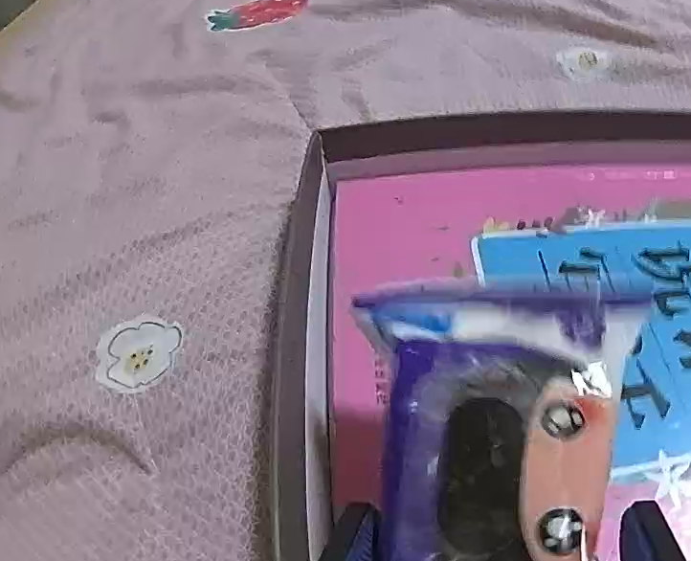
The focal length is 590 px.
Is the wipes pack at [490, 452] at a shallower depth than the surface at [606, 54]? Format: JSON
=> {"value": true}
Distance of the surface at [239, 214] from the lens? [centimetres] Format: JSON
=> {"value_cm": 26.9}
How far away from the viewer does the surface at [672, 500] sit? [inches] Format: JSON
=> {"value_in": 5.8}
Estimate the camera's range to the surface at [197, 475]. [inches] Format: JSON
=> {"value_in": 7.4}
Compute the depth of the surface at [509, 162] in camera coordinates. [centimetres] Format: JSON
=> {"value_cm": 26.9}
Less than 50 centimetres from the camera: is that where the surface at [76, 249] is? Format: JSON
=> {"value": true}
